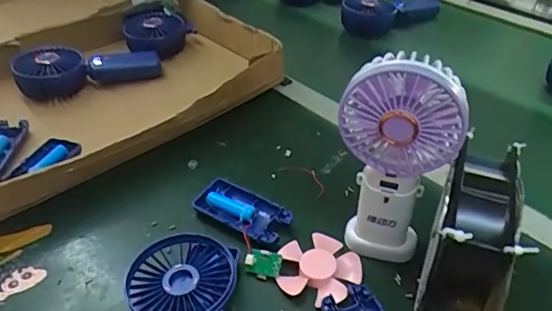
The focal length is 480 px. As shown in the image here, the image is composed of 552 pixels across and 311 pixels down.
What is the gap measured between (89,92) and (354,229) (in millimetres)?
373

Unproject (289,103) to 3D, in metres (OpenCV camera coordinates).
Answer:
(0.017, -0.065, 0.604)

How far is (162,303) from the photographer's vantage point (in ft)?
1.239

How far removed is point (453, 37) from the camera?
870 mm

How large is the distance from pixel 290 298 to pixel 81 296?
0.173 m

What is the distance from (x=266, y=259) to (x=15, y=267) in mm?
217

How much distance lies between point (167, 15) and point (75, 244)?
411 mm

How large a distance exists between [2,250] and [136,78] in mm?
272

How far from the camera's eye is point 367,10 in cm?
79.4

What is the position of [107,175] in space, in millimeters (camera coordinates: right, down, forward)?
(-178, 21, 510)

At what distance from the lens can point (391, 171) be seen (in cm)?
36.6

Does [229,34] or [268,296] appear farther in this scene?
[229,34]

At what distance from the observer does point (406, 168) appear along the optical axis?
0.364m

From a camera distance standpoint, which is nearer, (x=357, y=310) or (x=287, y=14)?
(x=357, y=310)

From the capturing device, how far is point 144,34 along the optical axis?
679 millimetres

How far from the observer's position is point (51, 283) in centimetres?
40.7

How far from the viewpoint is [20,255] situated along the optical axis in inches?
16.90

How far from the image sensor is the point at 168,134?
0.539m

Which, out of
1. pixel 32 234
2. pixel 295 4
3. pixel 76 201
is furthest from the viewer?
pixel 295 4

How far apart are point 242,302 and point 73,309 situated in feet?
0.451

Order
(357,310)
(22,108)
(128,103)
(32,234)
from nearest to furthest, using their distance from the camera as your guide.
1. (357,310)
2. (32,234)
3. (22,108)
4. (128,103)

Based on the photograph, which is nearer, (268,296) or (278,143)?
(268,296)

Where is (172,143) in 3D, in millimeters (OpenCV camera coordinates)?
(-119, -14, 553)
